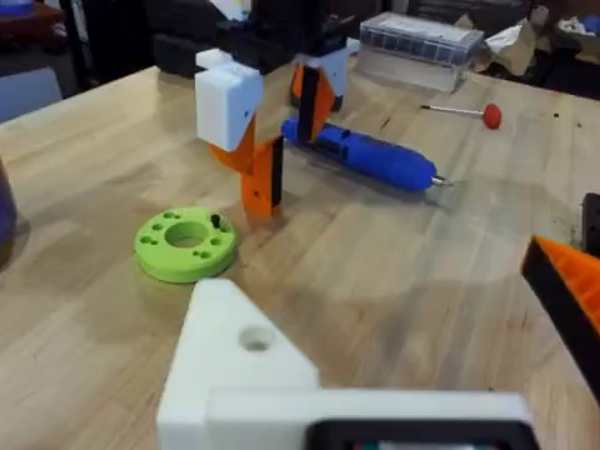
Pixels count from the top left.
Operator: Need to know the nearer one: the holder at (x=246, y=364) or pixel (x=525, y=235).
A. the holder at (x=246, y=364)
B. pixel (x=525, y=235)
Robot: A.
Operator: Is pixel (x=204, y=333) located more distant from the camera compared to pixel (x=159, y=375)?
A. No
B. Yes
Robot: A.
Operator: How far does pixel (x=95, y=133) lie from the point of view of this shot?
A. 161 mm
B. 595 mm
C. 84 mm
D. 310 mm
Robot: B.
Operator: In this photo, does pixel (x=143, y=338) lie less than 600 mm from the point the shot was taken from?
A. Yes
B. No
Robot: A.
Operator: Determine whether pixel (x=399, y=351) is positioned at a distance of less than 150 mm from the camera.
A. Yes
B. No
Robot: B.
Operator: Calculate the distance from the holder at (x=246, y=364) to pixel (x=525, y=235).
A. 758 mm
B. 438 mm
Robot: B.
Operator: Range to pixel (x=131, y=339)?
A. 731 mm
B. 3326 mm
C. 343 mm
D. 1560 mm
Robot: C.
